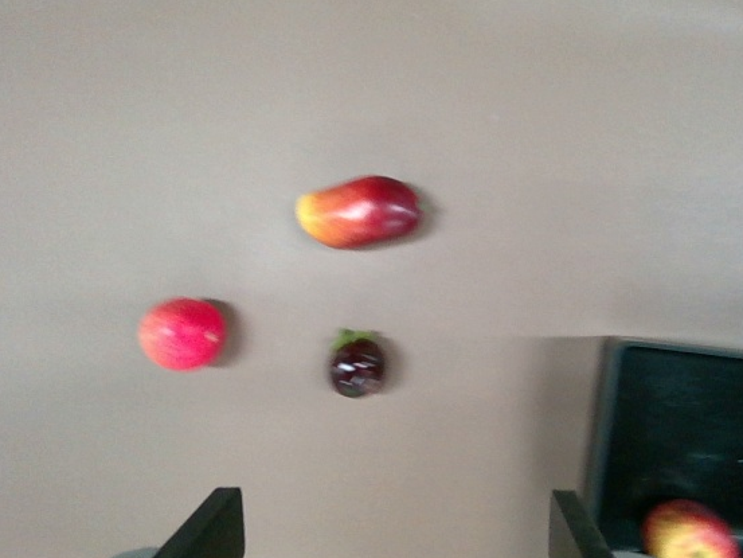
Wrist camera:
The gap between the jaw tips and the apple is about 406 millimetres.
Along where the gripper points, the separation between its tips and the plain pinkish-red round fruit at <182, 335> is 352 millimetres.
Measured at the fingertips, my distance to the small dark fruit at <359, 365> is 344 millimetres.
The fingertips would draw even with the box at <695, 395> after a forward move of 341 millimetres.
Relative to the gripper, the plain pinkish-red round fruit at <182, 335> is on the left.
